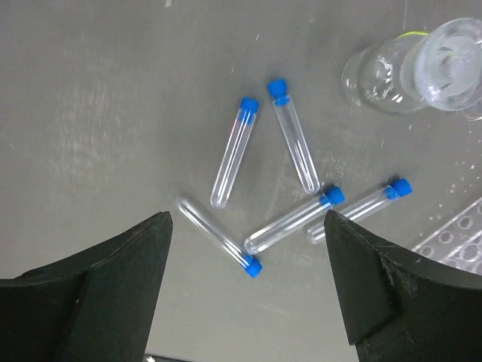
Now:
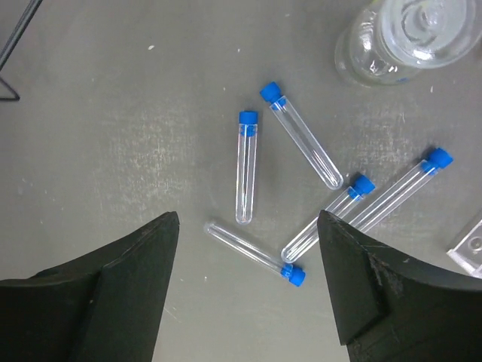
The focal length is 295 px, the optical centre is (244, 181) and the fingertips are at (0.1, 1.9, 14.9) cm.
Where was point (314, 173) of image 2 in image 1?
[294, 175]
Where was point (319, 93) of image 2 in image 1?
[320, 102]
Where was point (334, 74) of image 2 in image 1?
[337, 88]
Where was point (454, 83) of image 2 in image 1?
[428, 127]
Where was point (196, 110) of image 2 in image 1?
[197, 82]
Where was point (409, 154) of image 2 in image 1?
[378, 177]
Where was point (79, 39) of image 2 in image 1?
out of view
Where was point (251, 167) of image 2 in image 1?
[239, 154]
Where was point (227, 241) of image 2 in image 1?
[195, 222]
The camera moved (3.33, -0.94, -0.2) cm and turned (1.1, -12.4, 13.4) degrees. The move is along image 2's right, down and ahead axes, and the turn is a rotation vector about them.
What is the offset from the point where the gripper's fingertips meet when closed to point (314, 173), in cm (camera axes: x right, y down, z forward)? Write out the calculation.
Match in image 1: (294, 175)
Lens distortion: small
With the camera's turn undone = (294, 175) rotated by (-1.1, 12.4, -13.4) degrees = (360, 161)
Disparity in x = 360 − 314 = 46 px
Pixels from centre = 360 − 244 = 116 px
Depth = (focal length × move right − pixels from centre × move ahead) / disparity = (295 × 3.33 − 116 × (-0.2)) / 46 = (982.35 − (-23.2)) / 46 = 1005.55 / 46 = 21.9 cm
Right of the camera = (x − centre x) × depth / focal length = (314 − 244) × 21.9 / 295 = 5.2 cm
Down from the camera = (y − centre y) × depth / focal length = (173 − 181) × 21.9 / 295 = -0.6 cm
Offset = (right, down, depth) − fingertips = (5.2, -0.6, 21.9) − (0.1, 1.9, 14.9) = (5.1, -2.5, 7.0) cm
Between the fingers? no
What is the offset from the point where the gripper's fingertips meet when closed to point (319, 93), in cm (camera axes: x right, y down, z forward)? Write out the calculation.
Match in image 1: (320, 102)
Lens distortion: small
With the camera's turn undone = (320, 102) rotated by (-1.1, 12.4, -13.4) degrees = (370, 78)
Disparity in x = 370 − 319 = 51 px
Pixels from centre = 370 − 244 = 126 px
Depth = (focal length × move right − pixels from centre × move ahead) / disparity = (295 × 3.33 − 126 × (-0.2)) / 51 = (982.35 − (-25.2)) / 51 = 1007.55 / 51 = 19.8 cm
Right of the camera = (x − centre x) × depth / focal length = (319 − 244) × 19.8 / 295 = 5.0 cm
Down from the camera = (y − centre y) × depth / focal length = (93 − 181) × 19.8 / 295 = -5.9 cm
Offset = (right, down, depth) − fingertips = (5.0, -5.9, 19.8) − (0.1, 1.9, 14.9) = (4.9, -7.8, 4.9) cm
Between the fingers? no
